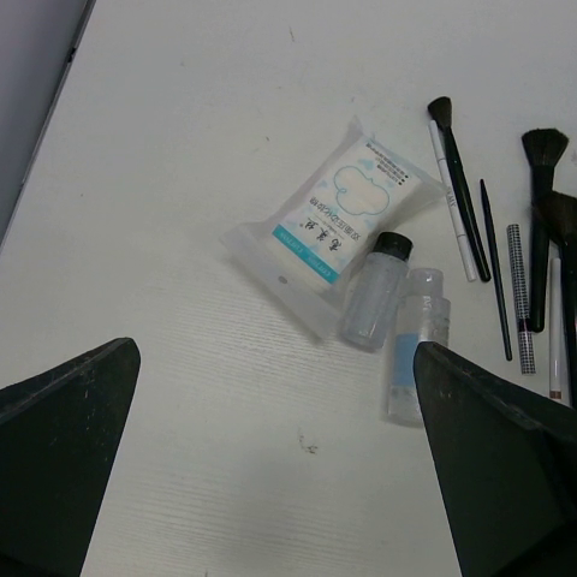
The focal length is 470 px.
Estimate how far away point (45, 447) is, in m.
0.096
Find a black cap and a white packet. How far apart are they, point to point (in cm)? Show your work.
Black cap: pixel (396, 245), depth ~ 37.0 cm
White packet: pixel (302, 251), depth ~ 36.2 cm
Offset across the image ~ 7.4 cm
Depth offset = 37.0 - 36.2 = 0.8 cm
Straight-line distance = sqrt(offset across the image**2 + depth offset**2) = sqrt(7.4**2 + 0.8**2) = 7.4 cm
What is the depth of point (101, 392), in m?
0.123
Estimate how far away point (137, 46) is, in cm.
43.9
